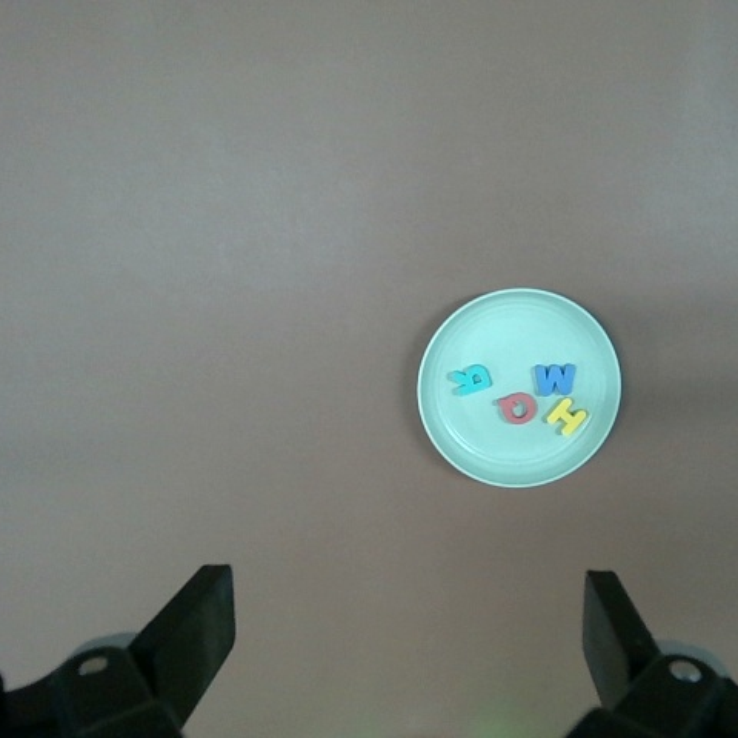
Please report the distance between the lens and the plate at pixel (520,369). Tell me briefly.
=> Roughly 602mm from the viewpoint.
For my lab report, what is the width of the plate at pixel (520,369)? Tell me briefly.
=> 200mm, roughly.
